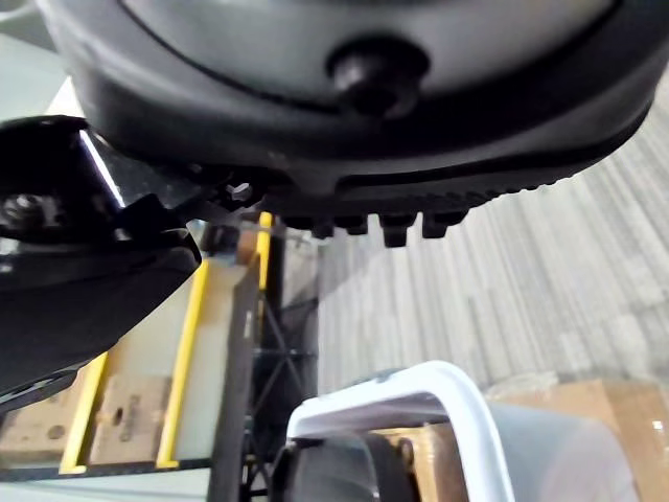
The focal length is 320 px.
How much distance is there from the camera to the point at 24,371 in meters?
0.071

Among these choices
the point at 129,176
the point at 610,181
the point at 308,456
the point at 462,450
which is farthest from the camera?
the point at 610,181

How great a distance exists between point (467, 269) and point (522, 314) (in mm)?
191

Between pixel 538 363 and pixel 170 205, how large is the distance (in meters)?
0.832

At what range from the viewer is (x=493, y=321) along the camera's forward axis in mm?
803

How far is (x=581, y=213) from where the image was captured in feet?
2.157

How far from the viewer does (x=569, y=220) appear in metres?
0.677

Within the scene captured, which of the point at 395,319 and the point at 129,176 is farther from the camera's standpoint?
the point at 395,319

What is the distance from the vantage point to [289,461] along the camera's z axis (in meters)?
0.421

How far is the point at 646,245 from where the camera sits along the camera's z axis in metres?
0.556

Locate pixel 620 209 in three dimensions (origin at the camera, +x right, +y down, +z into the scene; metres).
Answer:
(0.543, -0.093, 0.598)

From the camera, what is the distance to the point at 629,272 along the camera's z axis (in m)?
0.575

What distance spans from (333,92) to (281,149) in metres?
0.013

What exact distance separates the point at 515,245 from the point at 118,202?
85.9 cm

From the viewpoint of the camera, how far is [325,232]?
0.092m

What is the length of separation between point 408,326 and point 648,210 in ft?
2.244

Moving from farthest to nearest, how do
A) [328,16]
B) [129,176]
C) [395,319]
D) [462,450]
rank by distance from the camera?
1. [395,319]
2. [462,450]
3. [129,176]
4. [328,16]

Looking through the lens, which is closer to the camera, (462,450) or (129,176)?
(129,176)

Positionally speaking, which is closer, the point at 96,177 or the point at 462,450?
the point at 96,177

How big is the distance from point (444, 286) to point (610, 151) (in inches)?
36.75

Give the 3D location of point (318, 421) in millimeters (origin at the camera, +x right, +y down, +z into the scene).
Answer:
(-28, 207, 393)

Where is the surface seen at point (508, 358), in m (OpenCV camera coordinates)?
(0.409, 0.245, 0.759)

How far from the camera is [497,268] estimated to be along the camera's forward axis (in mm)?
812
